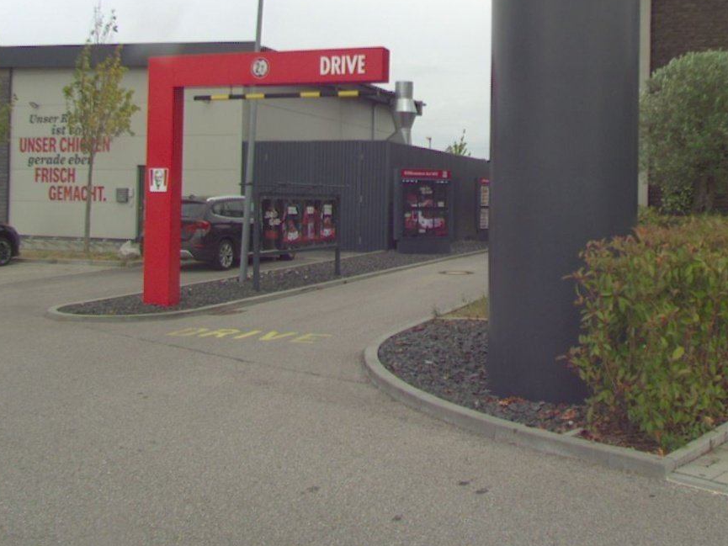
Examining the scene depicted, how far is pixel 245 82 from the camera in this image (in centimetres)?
1050

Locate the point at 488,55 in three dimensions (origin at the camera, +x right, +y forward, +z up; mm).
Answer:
(1006, 6596, 1702)

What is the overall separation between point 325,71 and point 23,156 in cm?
2018

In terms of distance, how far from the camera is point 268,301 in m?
12.6

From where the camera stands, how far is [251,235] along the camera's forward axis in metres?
13.3

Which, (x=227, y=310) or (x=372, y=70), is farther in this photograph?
(x=227, y=310)

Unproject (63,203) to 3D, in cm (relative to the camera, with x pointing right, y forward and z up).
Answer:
(-942, 2673, 218)

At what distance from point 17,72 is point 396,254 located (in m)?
14.3

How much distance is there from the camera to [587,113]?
6151 mm

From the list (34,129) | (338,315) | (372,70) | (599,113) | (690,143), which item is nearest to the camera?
(599,113)

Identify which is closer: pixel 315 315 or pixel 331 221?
pixel 315 315

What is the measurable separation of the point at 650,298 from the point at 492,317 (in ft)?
17.0

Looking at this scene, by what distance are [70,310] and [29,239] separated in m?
12.0

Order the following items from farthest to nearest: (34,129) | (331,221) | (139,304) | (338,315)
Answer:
(34,129) > (331,221) > (139,304) > (338,315)

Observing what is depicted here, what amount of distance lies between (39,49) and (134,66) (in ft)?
12.2

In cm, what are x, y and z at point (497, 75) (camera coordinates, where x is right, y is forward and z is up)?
(108, 657, 154)

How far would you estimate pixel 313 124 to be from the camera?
94.0 feet

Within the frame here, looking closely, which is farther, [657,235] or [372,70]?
[372,70]

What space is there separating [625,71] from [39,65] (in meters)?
24.1

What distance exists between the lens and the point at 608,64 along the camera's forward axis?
6.22 m

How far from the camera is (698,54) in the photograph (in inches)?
383

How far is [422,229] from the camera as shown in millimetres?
22654

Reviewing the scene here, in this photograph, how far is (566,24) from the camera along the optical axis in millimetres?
6129
